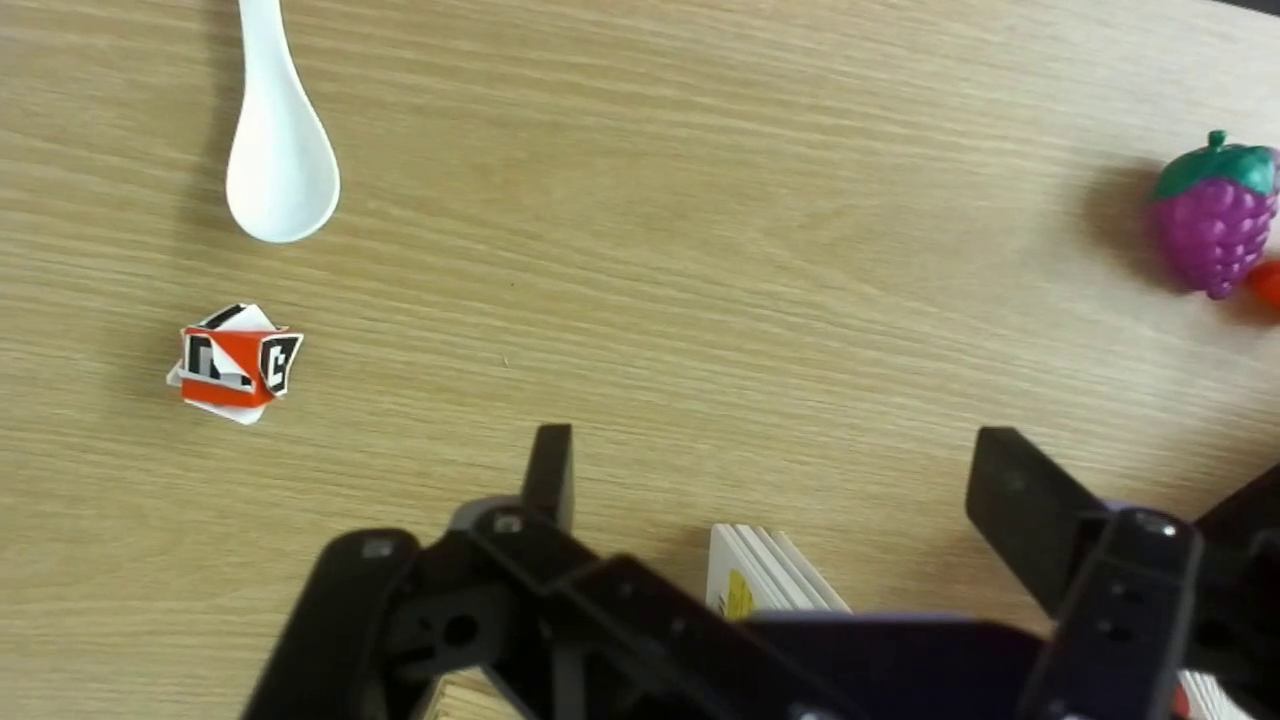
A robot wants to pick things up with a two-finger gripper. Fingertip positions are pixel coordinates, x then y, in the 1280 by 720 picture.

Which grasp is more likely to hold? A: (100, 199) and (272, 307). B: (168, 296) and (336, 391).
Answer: B

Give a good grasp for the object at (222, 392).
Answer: [[215, 285], [290, 430]]

